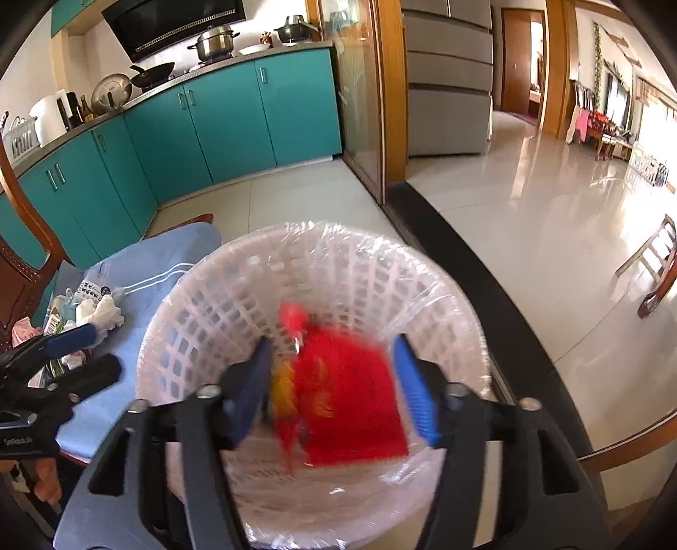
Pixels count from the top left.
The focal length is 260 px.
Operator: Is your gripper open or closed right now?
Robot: It's open.
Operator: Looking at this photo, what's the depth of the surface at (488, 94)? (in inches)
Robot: 47.9 in
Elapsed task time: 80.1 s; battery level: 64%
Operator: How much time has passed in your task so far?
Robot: 80.1 s
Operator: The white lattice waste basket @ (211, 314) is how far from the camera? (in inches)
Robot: 9.8 in
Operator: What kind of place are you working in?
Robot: I'm in a home, beside a kitchen with teal cabinets and a pale tiled floor.
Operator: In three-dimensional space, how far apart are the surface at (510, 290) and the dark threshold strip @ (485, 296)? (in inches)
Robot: 5.7 in
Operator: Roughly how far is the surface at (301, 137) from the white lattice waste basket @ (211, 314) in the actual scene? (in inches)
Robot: 58.0 in
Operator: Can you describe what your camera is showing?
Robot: My open gripper is over a white lattice basket lined with clear plastic, with a blurry red and yellow item in view, a blue-covered chair to the left and teal kitchen cabinets behind.
